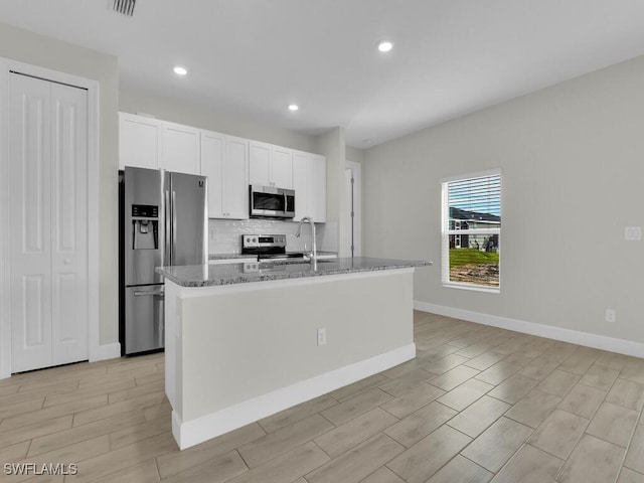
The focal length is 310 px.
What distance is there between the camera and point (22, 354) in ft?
8.29

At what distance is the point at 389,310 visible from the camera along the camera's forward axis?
2.64m

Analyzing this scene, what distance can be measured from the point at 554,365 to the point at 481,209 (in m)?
2.11

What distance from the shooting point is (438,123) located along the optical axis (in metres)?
4.53

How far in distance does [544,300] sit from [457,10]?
3097 mm

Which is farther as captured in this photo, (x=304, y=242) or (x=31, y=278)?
(x=304, y=242)

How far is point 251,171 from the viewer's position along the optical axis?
420 cm

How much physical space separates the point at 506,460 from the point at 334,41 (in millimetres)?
3132

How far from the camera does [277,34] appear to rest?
255 centimetres

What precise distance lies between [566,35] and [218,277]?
3317mm

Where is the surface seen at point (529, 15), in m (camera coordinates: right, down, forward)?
(1.56, -1.70, 2.30)

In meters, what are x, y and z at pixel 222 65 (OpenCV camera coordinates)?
(-0.98, -1.74, 3.03)

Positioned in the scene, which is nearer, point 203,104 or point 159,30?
point 159,30

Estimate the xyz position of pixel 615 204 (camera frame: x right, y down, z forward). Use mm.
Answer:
(2874, -360, 3002)

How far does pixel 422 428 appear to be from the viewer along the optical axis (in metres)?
1.78

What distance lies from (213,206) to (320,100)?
1878 millimetres

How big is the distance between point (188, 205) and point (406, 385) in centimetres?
266

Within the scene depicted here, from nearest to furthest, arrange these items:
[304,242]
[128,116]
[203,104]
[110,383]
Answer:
[110,383], [128,116], [203,104], [304,242]

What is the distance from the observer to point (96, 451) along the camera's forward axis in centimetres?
157

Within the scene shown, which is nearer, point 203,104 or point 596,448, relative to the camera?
point 596,448

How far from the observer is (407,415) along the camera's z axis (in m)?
1.91

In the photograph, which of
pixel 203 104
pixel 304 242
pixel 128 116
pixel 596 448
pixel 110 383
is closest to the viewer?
pixel 596 448

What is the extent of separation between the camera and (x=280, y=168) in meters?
4.47
